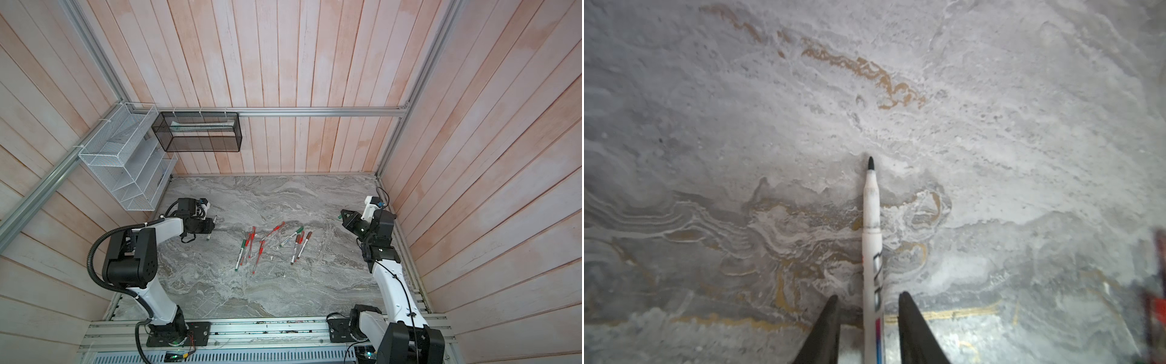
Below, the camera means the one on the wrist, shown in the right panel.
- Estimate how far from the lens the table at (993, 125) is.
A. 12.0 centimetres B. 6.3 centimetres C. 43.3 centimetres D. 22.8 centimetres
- A
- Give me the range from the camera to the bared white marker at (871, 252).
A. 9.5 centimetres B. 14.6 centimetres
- A
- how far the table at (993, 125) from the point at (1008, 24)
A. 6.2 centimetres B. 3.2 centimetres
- A
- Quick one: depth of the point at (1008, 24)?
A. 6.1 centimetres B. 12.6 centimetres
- B
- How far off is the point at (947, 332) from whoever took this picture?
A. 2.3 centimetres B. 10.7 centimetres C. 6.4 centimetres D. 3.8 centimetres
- B
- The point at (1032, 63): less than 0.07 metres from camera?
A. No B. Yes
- A
